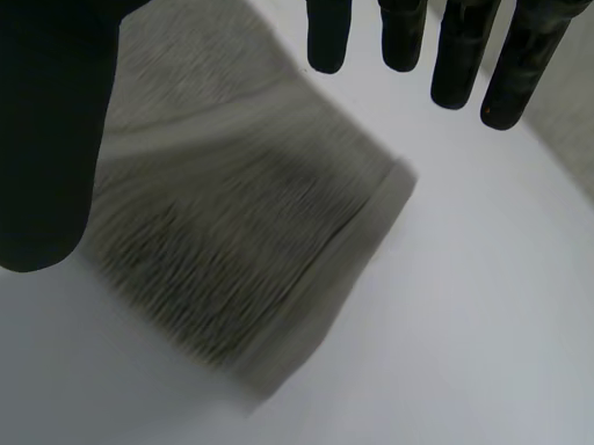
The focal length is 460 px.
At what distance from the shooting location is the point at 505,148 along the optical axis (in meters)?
0.524

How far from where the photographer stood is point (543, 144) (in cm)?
58.9

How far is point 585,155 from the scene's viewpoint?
569 mm

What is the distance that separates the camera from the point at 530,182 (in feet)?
1.696

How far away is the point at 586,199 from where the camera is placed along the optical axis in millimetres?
580

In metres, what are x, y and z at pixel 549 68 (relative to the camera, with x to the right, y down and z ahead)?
(0.313, -0.191, 0.555)

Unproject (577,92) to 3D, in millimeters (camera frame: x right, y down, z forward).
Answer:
(344, -160, 548)

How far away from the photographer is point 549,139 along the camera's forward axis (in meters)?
0.586

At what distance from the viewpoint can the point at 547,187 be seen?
0.538 m

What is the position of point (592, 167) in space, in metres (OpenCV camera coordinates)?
(0.378, -0.071, 0.569)

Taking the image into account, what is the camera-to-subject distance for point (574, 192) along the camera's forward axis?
574 mm

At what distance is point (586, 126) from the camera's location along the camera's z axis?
0.556 metres
